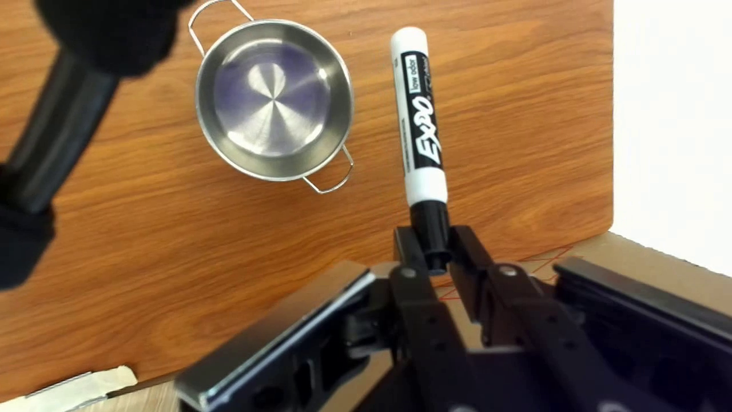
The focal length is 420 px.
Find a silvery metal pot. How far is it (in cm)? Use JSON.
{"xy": [273, 82], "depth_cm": 30.2}
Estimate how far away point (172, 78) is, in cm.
30.7
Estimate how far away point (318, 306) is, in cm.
11.0
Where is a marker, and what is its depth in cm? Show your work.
Pixel: (425, 182)
Opposite edges: (402, 152), (441, 148)
Apparent size = sqrt((441 - 402)^2 + (152 - 148)^2) = 39 px
Real size: about 1.7 cm
Depth = focal length * real size / apparent size = 420 * 1.7 / 39 = 18.3 cm
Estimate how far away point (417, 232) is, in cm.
16.9
